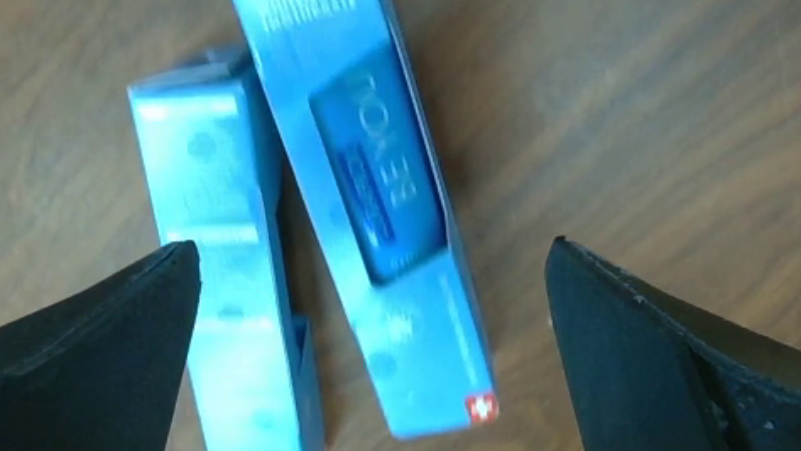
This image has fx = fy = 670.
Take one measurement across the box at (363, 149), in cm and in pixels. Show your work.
Real span ≈ 3.9 cm
Endpoints: (295, 173), (426, 129)
Span in the image = √((426 − 295)² + (173 − 129)²) = 138 px
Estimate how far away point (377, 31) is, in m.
0.172
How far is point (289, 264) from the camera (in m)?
0.235
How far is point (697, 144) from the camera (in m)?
0.211
